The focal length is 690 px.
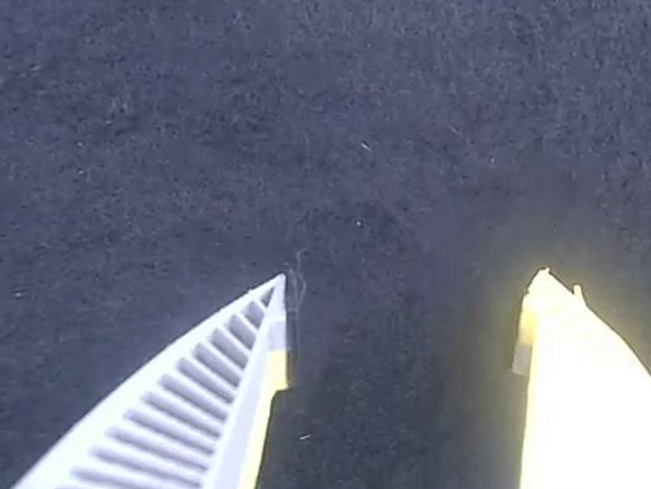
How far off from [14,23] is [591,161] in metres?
0.15

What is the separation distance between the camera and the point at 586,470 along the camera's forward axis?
0.08 meters

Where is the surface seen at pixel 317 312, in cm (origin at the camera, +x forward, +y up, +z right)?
(16.9, -1.7, -0.2)

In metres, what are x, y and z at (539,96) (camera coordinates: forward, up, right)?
(0.179, 0.040, 0.057)

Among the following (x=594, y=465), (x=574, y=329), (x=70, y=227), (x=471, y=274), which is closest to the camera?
(x=594, y=465)

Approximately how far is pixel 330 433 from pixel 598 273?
0.284 feet

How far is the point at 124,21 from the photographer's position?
14.9 cm

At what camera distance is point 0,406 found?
0.15 m

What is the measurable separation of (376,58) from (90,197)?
0.241ft

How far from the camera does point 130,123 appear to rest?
152 mm

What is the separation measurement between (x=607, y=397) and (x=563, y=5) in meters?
0.12

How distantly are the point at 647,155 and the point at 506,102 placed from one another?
0.05 metres

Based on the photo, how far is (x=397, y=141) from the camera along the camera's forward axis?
0.17 meters

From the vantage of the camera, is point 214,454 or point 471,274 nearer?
point 214,454

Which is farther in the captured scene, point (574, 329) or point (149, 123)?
point (149, 123)

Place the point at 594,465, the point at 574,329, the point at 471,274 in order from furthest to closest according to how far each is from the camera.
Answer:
the point at 471,274 > the point at 574,329 > the point at 594,465

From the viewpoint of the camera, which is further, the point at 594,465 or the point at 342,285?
the point at 342,285

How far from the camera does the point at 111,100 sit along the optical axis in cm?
15.1

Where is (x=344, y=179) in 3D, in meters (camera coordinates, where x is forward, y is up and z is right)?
(0.167, 0.016, 0.005)

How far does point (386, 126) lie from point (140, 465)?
0.10 metres

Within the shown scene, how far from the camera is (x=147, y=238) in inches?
6.15

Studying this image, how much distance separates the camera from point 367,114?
6.55 inches

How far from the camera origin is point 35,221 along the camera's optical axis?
150 millimetres
